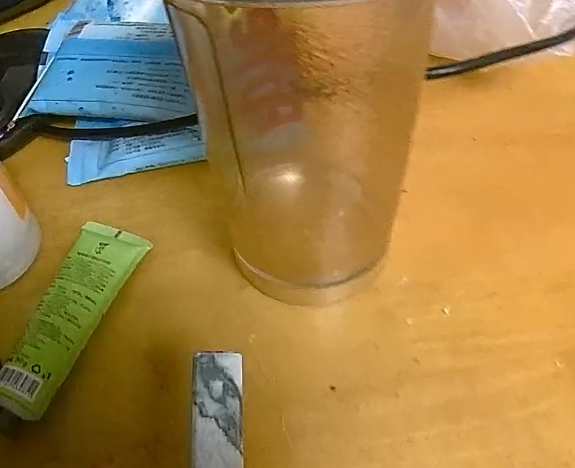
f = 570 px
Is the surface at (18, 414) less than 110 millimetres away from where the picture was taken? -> no
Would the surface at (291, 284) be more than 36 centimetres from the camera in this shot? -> no
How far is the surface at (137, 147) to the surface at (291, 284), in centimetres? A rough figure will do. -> 11 centimetres
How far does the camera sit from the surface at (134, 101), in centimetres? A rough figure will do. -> 27 centimetres
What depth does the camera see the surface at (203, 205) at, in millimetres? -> 254 millimetres
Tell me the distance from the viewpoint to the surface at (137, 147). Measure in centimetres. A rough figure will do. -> 27 centimetres
